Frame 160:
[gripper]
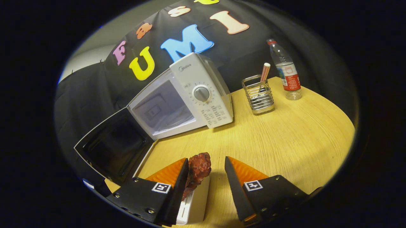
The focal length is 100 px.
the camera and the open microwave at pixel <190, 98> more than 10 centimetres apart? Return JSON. {"value": true}
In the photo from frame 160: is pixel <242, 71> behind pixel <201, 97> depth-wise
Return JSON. {"value": true}
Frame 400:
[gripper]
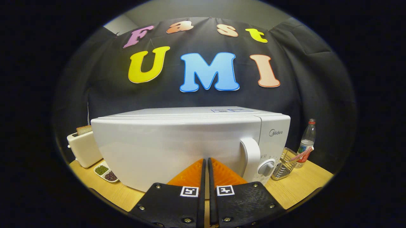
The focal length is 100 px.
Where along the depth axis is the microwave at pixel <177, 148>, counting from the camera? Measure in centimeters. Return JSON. {"value_cm": 13.0}
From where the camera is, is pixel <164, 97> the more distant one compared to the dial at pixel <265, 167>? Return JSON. {"value": true}
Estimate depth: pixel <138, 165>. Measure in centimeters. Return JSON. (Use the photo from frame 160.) {"value_cm": 30.5}
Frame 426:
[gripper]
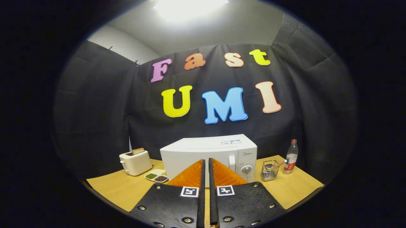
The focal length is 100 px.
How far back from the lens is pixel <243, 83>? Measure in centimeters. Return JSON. {"value_cm": 79.0}
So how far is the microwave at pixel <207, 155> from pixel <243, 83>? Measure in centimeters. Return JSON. {"value_cm": 72.6}
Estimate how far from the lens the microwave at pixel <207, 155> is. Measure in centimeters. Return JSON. {"value_cm": 36.1}
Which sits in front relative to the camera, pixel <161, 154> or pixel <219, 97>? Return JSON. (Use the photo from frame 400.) {"value": "pixel <161, 154>"}
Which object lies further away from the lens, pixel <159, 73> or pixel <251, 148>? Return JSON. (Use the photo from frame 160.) {"value": "pixel <159, 73>"}
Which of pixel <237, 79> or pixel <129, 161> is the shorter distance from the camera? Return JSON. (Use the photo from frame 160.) {"value": "pixel <129, 161>"}
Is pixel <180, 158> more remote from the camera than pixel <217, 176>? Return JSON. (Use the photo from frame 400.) {"value": true}
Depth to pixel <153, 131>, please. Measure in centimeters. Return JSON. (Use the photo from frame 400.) {"value_cm": 12.4}
